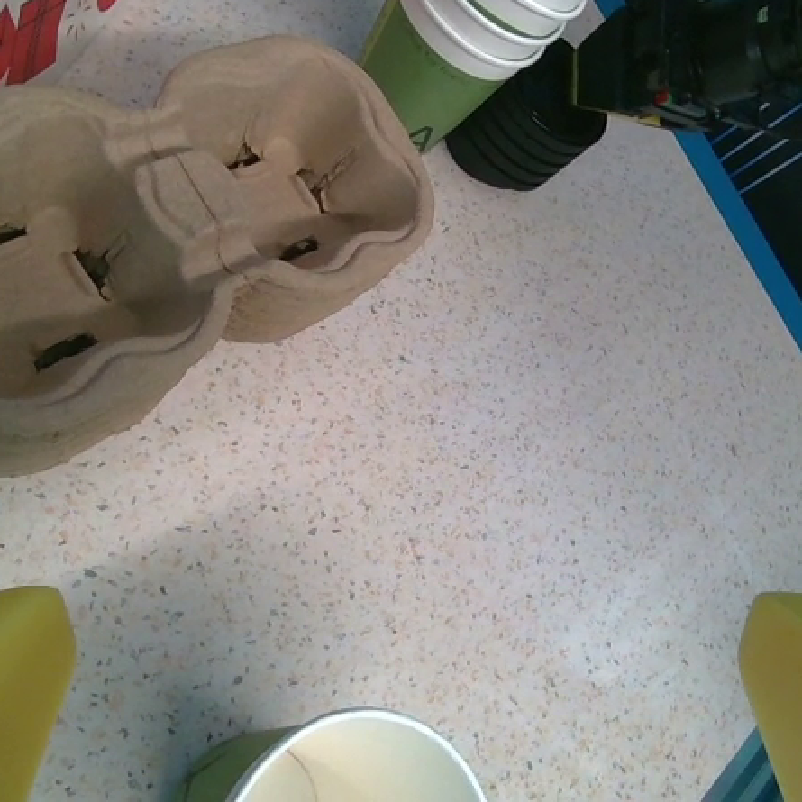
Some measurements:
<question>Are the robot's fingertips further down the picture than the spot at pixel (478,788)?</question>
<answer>no</answer>
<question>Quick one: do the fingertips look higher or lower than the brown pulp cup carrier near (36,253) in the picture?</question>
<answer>lower</answer>
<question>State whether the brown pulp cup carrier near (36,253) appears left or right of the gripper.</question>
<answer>left</answer>
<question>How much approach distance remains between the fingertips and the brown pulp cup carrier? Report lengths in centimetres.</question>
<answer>16.8 cm</answer>
